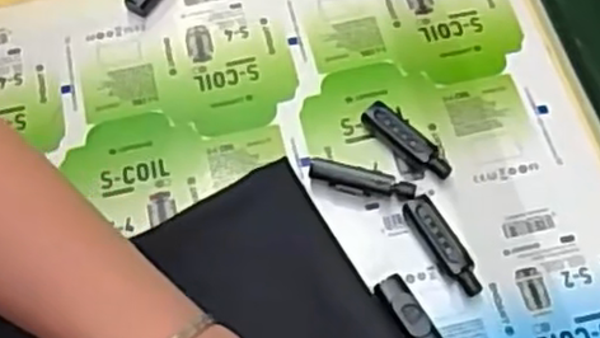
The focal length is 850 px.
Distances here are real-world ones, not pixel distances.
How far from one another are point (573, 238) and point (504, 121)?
7.5 centimetres

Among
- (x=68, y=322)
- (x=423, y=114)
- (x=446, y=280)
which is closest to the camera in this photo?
(x=68, y=322)

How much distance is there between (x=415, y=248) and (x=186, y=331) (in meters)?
0.14

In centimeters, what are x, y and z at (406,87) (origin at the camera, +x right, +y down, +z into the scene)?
(6.0, -4.7, 48.4)

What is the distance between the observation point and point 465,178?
456 millimetres

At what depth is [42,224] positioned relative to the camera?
1.133 feet

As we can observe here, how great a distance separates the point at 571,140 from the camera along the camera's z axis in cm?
47.0

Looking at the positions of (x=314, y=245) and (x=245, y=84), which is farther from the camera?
(x=245, y=84)

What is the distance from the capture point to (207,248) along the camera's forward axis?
1.409 feet

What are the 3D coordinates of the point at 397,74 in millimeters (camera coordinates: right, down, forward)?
(56, -54, 489)

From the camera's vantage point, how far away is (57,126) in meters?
0.48

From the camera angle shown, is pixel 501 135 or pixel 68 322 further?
pixel 501 135

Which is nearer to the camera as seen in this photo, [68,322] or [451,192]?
[68,322]

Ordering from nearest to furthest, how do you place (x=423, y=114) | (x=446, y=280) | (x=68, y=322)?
(x=68, y=322) → (x=446, y=280) → (x=423, y=114)

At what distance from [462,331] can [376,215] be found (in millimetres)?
73

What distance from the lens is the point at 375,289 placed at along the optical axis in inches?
16.58

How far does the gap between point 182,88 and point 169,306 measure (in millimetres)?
174

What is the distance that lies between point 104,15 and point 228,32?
0.08 metres

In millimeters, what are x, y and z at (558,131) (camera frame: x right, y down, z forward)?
(142, -21, 471)

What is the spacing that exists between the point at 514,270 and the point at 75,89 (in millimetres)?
264

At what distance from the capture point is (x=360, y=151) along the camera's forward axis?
468 mm

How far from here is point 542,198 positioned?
0.45 m

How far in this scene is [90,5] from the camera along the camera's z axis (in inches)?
20.37
